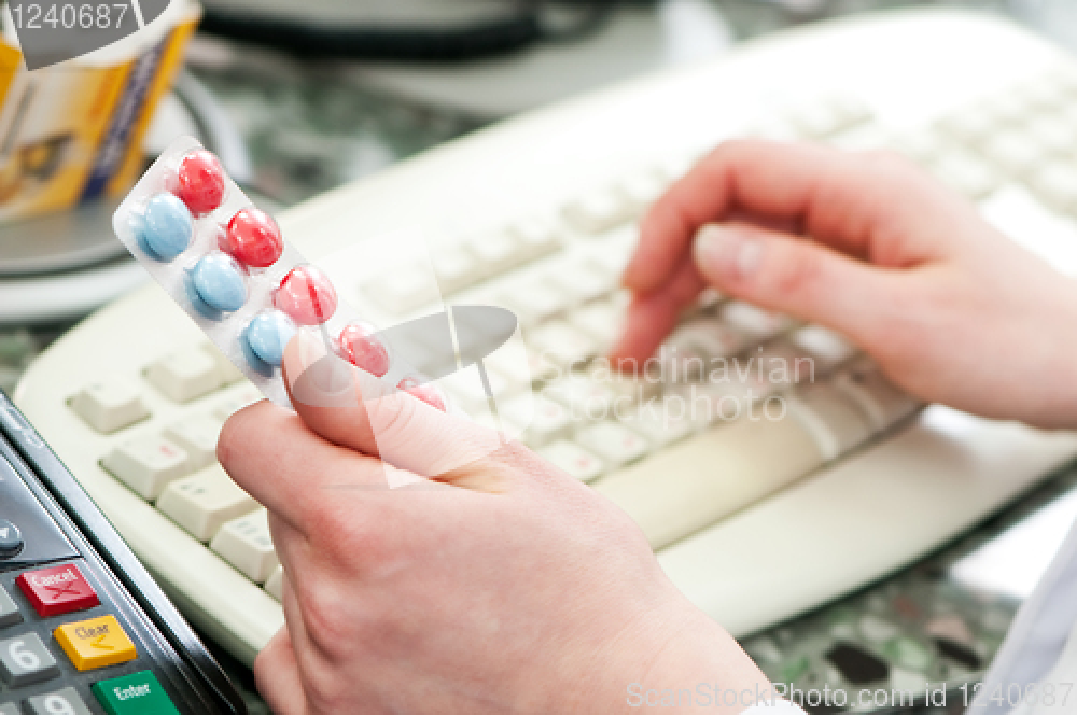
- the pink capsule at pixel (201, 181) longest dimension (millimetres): 12
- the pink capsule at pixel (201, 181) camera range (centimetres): 31.2
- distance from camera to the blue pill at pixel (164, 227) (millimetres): 305
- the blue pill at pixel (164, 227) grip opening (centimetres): 1.2
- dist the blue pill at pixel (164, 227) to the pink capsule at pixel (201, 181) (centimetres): 1.2
